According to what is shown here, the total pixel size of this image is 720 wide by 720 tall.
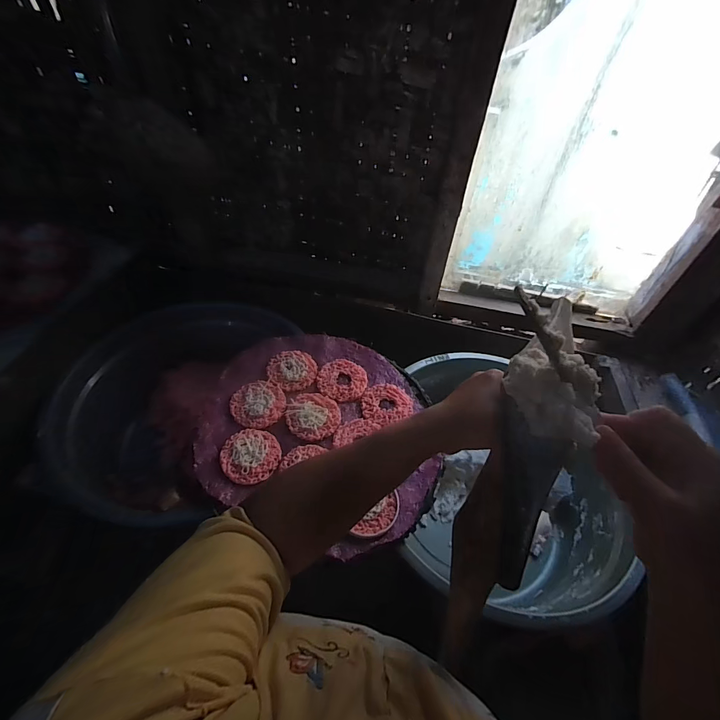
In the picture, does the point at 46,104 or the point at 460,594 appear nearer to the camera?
the point at 460,594

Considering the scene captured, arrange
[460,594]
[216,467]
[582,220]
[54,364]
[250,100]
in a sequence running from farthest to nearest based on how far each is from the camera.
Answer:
1. [582,220]
2. [250,100]
3. [54,364]
4. [216,467]
5. [460,594]

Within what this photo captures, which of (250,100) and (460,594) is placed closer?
(460,594)

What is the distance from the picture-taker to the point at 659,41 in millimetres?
1347

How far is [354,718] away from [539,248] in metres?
2.37

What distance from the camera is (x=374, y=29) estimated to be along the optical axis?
580mm

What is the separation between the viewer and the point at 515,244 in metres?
2.16

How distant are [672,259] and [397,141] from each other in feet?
1.89

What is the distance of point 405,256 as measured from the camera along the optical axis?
837mm

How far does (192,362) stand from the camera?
81.5 cm

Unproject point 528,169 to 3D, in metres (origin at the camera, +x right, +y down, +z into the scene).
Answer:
(0.867, -0.983, 1.878)

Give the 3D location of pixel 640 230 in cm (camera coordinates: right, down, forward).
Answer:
(142.2, -65.6, 184.6)

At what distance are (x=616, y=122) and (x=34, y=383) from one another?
2.21m

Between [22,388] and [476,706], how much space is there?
2.164 feet

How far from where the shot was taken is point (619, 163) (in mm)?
1707

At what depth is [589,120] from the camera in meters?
1.65

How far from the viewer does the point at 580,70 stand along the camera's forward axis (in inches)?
60.07

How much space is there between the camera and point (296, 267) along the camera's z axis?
93.9cm

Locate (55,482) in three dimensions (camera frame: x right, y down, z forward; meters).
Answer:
(-0.469, 0.189, 0.561)

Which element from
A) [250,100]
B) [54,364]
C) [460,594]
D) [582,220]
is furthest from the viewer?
[582,220]

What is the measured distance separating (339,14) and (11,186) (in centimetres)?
84.2

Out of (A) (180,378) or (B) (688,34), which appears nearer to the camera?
(A) (180,378)

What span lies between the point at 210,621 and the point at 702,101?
2.15 m
